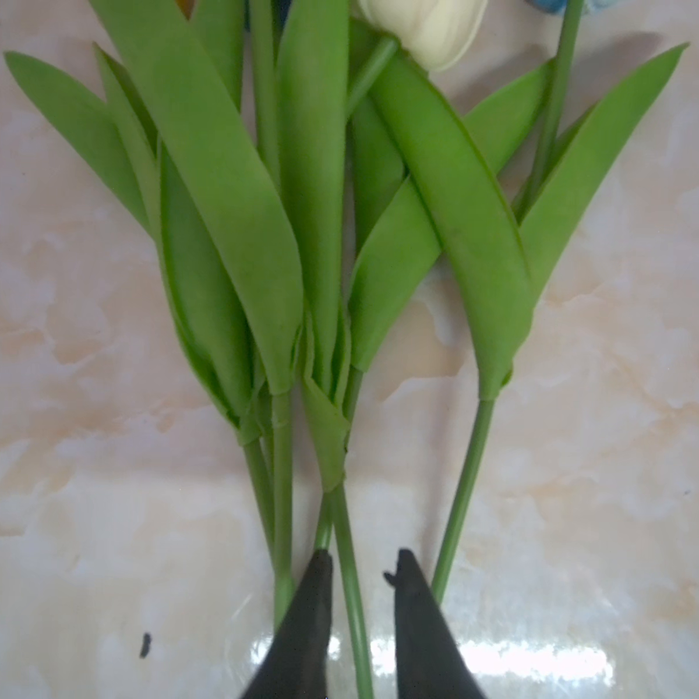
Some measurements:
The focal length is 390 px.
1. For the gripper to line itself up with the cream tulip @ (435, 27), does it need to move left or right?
right
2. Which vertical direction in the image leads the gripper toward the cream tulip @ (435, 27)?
up
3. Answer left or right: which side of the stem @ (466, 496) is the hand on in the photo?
left
